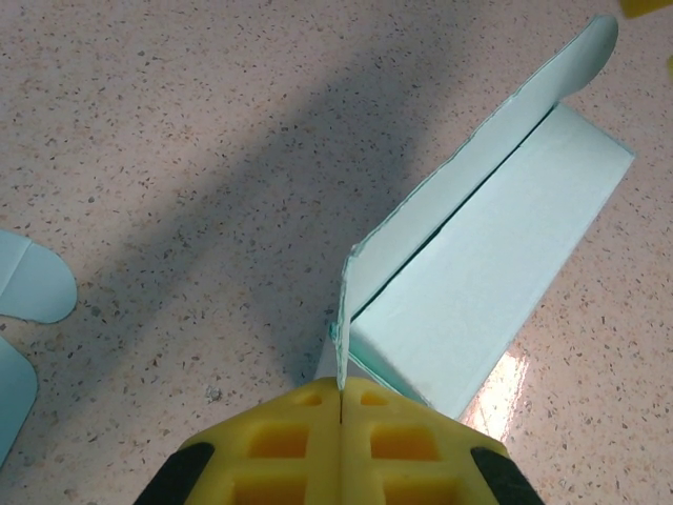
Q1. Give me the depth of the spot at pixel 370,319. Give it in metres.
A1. 0.117 metres

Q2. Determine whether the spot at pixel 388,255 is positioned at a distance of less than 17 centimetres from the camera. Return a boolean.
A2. true

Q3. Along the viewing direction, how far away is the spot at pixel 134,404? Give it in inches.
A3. 7.5 inches

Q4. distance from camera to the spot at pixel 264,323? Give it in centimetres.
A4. 21.8 centimetres

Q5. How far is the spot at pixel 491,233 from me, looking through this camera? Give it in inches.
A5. 5.4 inches

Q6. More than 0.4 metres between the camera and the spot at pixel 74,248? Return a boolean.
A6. false

